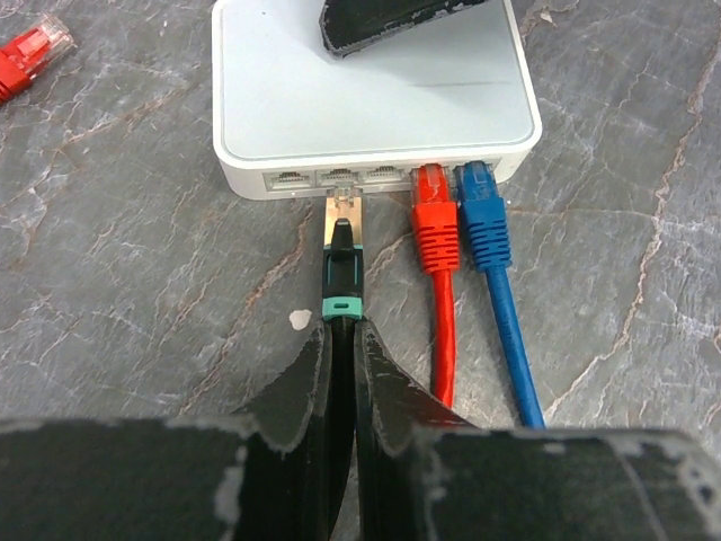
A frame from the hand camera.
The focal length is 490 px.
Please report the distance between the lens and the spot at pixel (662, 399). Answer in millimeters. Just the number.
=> 154
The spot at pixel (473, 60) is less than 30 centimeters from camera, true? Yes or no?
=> Yes
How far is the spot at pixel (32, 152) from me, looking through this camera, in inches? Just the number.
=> 6.6
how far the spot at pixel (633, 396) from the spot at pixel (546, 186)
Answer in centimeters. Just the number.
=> 7.5
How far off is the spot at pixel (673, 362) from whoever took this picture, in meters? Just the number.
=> 0.158
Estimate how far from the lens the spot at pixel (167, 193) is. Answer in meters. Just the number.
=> 0.165
